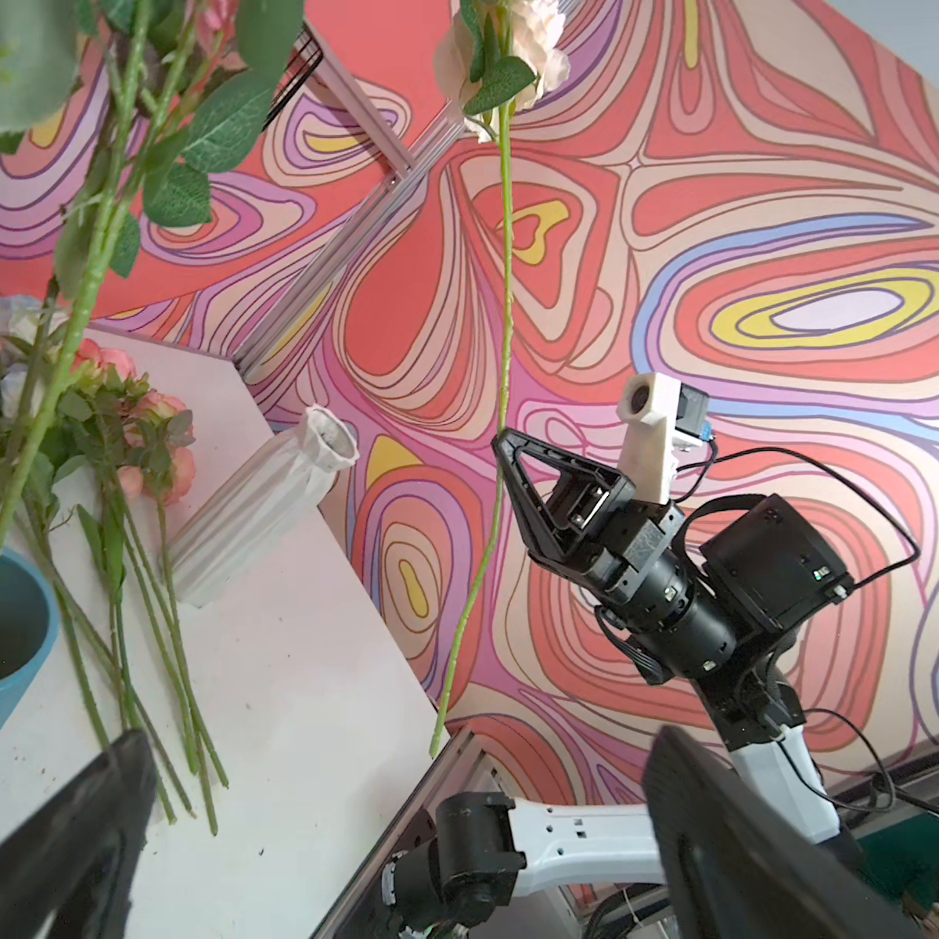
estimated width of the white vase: 3 inches.
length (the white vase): 9 inches.
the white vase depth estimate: 19 inches.
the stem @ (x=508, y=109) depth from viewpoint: 11 inches.
